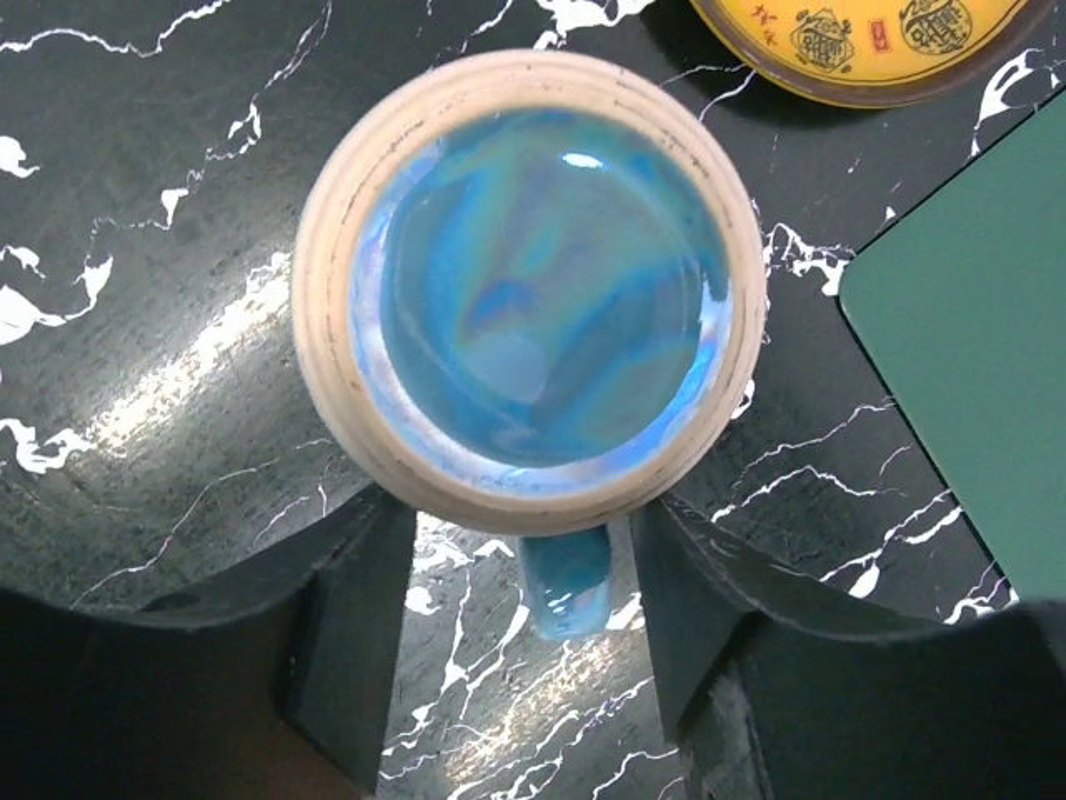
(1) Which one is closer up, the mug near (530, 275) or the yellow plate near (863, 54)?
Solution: The mug sits closer.
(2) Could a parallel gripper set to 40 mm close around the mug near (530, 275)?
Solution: nope
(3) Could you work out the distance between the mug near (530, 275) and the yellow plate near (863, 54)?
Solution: ~17.3 cm
